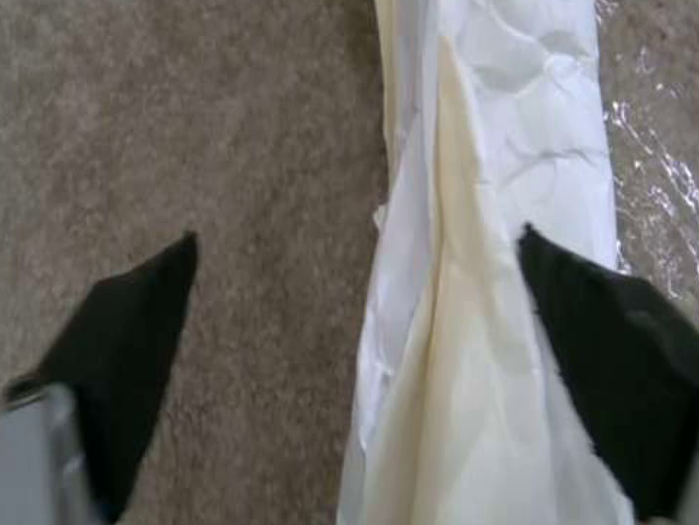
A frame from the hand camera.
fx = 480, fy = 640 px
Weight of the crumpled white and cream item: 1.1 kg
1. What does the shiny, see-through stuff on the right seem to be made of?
It seems to be made of thin clear plastic.
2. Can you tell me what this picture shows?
Two dark gripper fingers are positioned on either side of a long, crumpled white and cream paper-like item lying on a brown, carpet-like surface, with some shiny clear plastic to the right.
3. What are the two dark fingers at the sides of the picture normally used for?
Gripping and picking things up
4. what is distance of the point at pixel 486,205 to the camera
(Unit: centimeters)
Around 12.6 cm.
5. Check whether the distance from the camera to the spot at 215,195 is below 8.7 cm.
No.
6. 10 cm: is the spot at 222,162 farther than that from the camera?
Yes.
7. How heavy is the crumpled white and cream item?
1.1 kg
